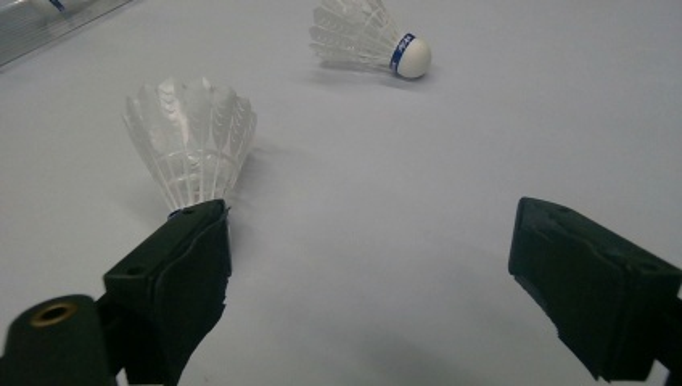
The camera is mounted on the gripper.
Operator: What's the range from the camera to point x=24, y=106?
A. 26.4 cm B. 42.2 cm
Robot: A
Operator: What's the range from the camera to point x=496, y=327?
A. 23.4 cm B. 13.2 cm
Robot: B
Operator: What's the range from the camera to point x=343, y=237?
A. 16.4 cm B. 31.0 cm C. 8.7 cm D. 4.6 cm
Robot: A
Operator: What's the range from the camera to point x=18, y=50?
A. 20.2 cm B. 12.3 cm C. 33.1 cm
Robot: C
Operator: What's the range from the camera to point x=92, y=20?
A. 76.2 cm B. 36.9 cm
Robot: B
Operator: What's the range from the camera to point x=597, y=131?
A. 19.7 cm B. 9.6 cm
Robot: A
